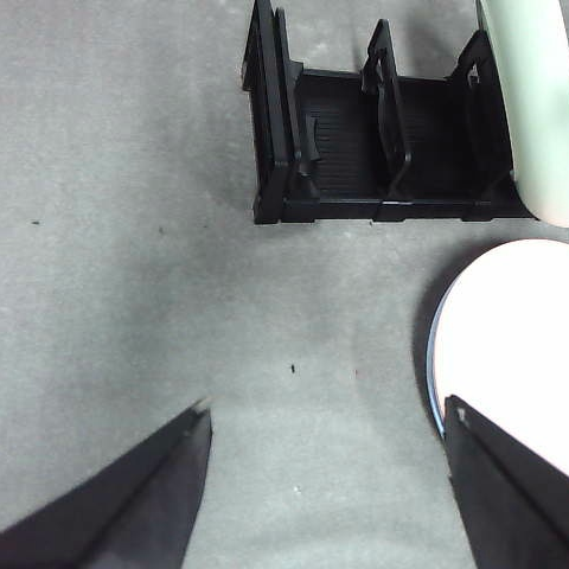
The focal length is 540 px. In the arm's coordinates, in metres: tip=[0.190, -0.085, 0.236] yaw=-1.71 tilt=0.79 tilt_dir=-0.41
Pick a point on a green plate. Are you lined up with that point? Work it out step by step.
Green plate: at (539, 106)
Going straight down, the gripper lands at: (238, 473)
Gap right in the image ≈ 0.129 m
Gap up in the image ≈ 0.172 m
Image right, in the arm's axes = (cos(yaw), sin(yaw)) = (cos(-1.71), sin(-1.71)) = (-0.139, -0.990)
Image up, in the arm's axes = (-sin(yaw), cos(yaw)) = (0.990, -0.139)
Move = gap right · image right + gap up · image up = 0.129 · (-0.139, -0.990) + 0.172 · (0.990, -0.139) = (0.152, -0.152) m
Goal = tip + move = (0.190, -0.085) + (0.152, -0.152) = (0.342, -0.237) m
Distance to move = √(0.152² + (-0.152)²) = 0.215 m
Lined up (within 0.02 m)? 0.215 ≥ 0.02, so no
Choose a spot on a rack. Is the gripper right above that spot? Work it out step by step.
Rack: at (332, 129)
Going straight down, the gripper lands at: (238, 473)
Gap right in the image ≈ 0.053 m
Gap up in the image ≈ 0.240 m
Image right, in the arm's axes = (cos(yaw), sin(yaw)) = (cos(-1.71), sin(-1.71)) = (-0.139, -0.990)
Image up, in the arm's axes = (-sin(yaw), cos(yaw)) = (0.990, -0.139)
Move = gap right · image right + gap up · image up = 0.053 · (-0.139, -0.990) + 0.240 · (0.990, -0.139) = (0.230, -0.086) m
Goal = tip + move = (0.190, -0.085) + (0.230, -0.086) = (0.420, -0.171) m
Distance to move = √(0.230² + (-0.086)²) = 0.246 m
Lined up (within 0.02 m)? 0.246 ≥ 0.02, so no
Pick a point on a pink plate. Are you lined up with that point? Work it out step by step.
Pink plate: at (563, 355)
Going straight down, the gripper lands at: (238, 473)
Gap right in the image ≈ 0.234 m
Gap up in the image ≈ 0.085 m
Image right, in the arm's axes = (cos(yaw), sin(yaw)) = (cos(-1.71), sin(-1.71)) = (-0.139, -0.990)
Image up, in the arm's axes = (-sin(yaw), cos(yaw)) = (0.990, -0.139)
Move = gap right · image right + gap up · image up = 0.234 · (-0.139, -0.990) + 0.085 · (0.990, -0.139) = (0.052, -0.243) m
Goal = tip + move = (0.190, -0.085) + (0.052, -0.243) = (0.242, -0.328) m
Distance to move = √(0.052² + (-0.243)²) = 0.249 m
Lined up (within 0.02 m)? 0.249 ≥ 0.02, so no
